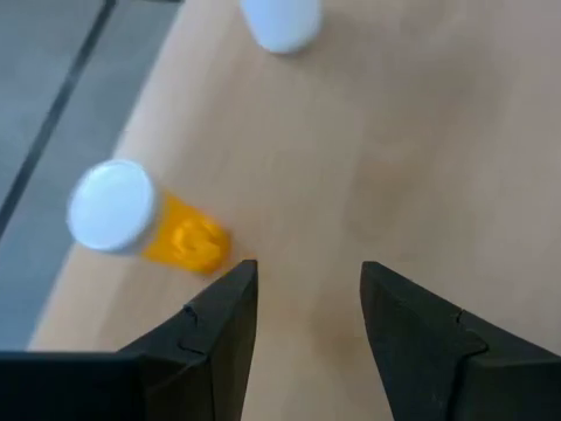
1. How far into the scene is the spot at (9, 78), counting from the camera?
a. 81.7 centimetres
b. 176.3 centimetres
b.
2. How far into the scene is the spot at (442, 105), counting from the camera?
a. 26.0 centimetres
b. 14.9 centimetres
b.
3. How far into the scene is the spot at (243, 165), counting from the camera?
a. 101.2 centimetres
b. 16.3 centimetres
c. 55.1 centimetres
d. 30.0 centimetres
b.
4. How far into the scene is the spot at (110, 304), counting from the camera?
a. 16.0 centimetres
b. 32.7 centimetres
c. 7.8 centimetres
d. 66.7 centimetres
a.
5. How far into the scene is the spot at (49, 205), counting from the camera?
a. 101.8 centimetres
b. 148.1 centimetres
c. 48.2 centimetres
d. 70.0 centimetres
b.
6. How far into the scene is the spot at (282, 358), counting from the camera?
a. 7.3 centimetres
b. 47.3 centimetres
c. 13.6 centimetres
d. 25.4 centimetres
c.
